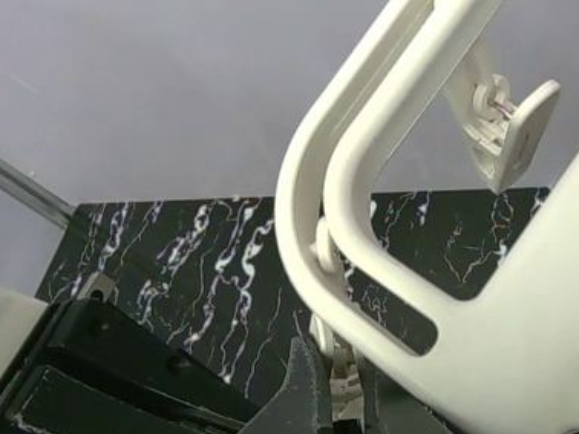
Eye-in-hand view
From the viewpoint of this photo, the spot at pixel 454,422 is 10.4 cm away.
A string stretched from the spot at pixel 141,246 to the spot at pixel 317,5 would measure 48.9 cm.
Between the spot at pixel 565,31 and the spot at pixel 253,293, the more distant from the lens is the spot at pixel 253,293.
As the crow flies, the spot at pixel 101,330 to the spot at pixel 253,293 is 49.7 cm.
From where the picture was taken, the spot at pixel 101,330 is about 22.4 cm away.
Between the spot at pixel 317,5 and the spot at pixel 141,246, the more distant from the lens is the spot at pixel 141,246.
